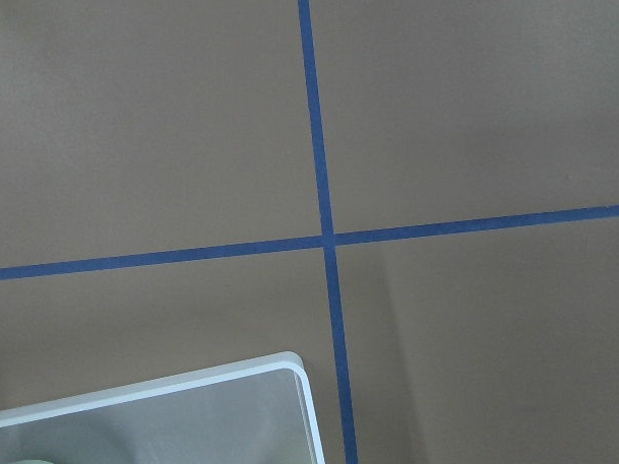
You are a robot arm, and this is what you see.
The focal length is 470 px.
Checking: how far is the surface at (461, 295) from my camera right now, in inches? Leave out the unit.
15.4
Please give distance of the surface at (193, 147) from the surface at (253, 10). Answer in inches. Leave out the unit.
5.3
is the camera less than 30 inches away from the surface at (210, 283)
Write 1 for yes and 0 for no.
1
How far does the camera sit from the surface at (311, 202), in inches? Leave out the unit.
15.8
Where along the depth axis is the surface at (254, 137), counting from the camera, in inches? Leave out the unit.
16.0
